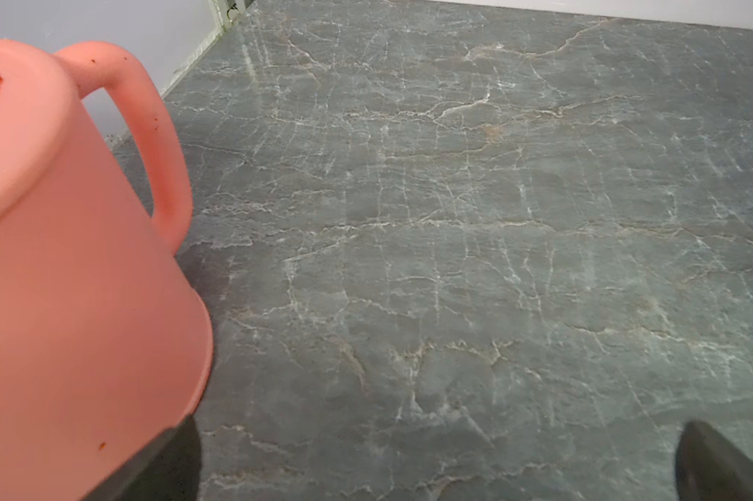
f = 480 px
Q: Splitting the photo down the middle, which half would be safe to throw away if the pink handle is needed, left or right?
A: Right.
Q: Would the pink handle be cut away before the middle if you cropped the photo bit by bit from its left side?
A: Yes.
